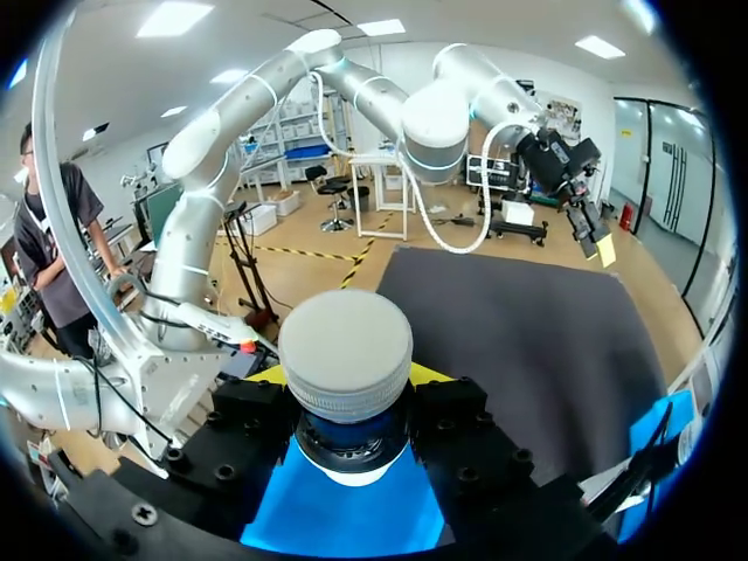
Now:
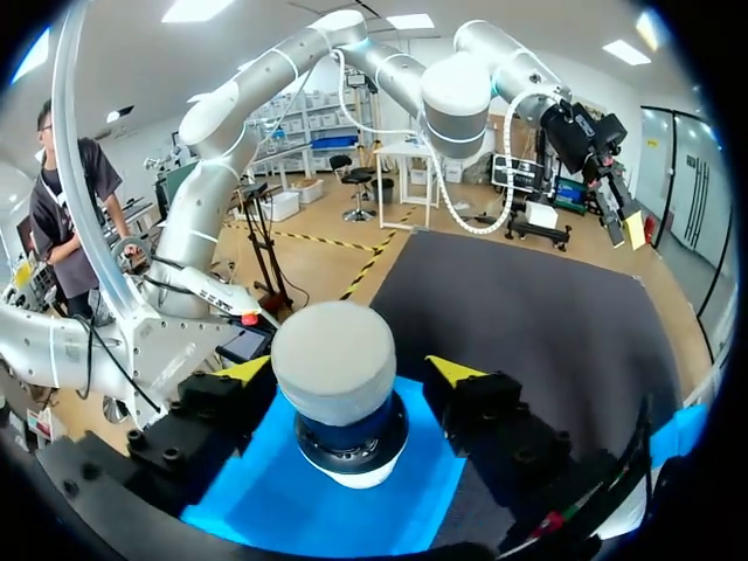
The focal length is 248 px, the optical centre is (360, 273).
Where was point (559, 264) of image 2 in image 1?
[536, 271]
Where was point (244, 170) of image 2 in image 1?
[228, 199]
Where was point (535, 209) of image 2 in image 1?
[512, 208]
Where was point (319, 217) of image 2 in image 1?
[297, 229]
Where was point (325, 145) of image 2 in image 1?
[299, 155]
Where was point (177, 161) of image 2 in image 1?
[153, 178]
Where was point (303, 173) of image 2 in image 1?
[278, 185]
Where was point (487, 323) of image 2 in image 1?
[470, 335]
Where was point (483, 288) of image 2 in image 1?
[464, 301]
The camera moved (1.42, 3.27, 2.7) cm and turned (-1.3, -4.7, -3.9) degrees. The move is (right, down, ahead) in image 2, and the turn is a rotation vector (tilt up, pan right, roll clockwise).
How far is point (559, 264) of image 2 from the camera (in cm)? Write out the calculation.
In image 1: (536, 271)
Lens distortion: too large to triangulate
Estimated depth ≈ 41.7 cm
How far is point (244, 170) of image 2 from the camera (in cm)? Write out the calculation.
In image 1: (228, 199)
Lens distortion: too large to triangulate
Estimated depth ≈ 45.4 cm
